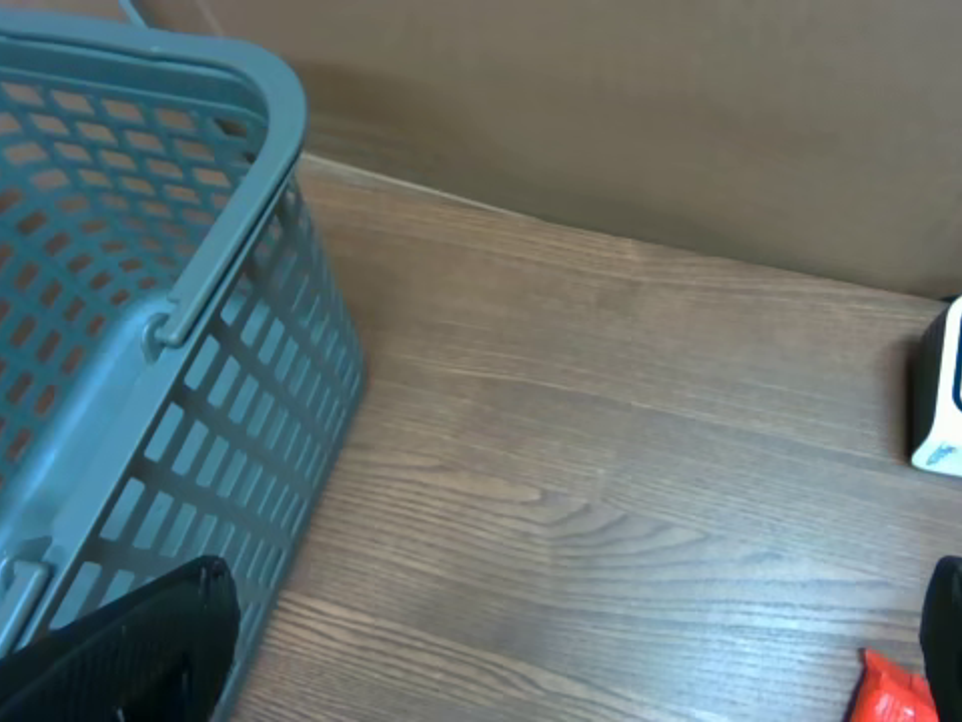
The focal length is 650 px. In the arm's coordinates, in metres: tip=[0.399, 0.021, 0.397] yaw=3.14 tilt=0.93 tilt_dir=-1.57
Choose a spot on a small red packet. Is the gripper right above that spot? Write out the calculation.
Small red packet: at (884, 690)
Spot straight below the gripper: (570, 676)
Offset right in the image ≈ 0.212 m
Offset up in the image ≈ -0.009 m
Image right, in the arm's axes = (cos(yaw), sin(yaw)) = (cos(3.14), sin(3.14)) = (-1.000, 0.002)
Image up, in the arm's axes = (-sin(yaw), cos(yaw)) = (-0.002, -1.000)
Move = offset right × image right + offset up × image up = 0.212 × (-1.000, 0.002) + (-0.009) × (-0.002, -1.000) = (-0.212, 0.009) m
Target = tip + move = (0.399, 0.021) + (-0.212, 0.009) = (0.187, 0.030) m
Distance to move = √((-0.212)² + 0.009²) = 0.212 m
Lined up (within 0.02 m)? 0.212 ≥ 0.02, so no
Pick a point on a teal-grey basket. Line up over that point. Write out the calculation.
Teal-grey basket: at (147, 353)
Spot straight below the gripper: (570, 676)
Offset right in the image ≈ -0.181 m
Offset up in the image ≈ 0.115 m
Image right, in the arm's axes = (cos(yaw), sin(yaw)) = (cos(3.14), sin(3.14)) = (-1.000, 0.002)
Image up, in the arm's axes = (-sin(yaw), cos(yaw)) = (-0.002, -1.000)
Move = offset right × image right + offset up × image up = -0.181 × (-1.000, 0.002) + 0.115 × (-0.002, -1.000) = (0.181, -0.115) m
Target = tip + move = (0.399, 0.021) + (0.181, -0.115) = (0.580, -0.094) m
Distance to move = √(0.181² + (-0.115)²) = 0.214 m
Lined up before the move (within 0.02 m)? 0.214 ≥ 0.02, so no
